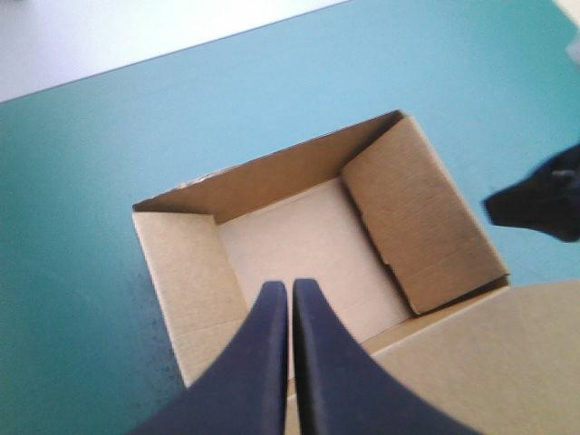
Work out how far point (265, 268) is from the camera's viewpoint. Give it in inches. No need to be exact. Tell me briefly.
I'd say 20 in.

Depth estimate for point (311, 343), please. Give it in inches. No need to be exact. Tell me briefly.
Depth: 3 in.

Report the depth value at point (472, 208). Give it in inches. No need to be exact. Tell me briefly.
I'd say 22 in.

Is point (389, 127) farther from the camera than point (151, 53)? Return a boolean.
false

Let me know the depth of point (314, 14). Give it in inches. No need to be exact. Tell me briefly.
Looks like 27 in.

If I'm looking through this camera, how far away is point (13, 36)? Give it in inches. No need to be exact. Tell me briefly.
Its depth is about 24 in.

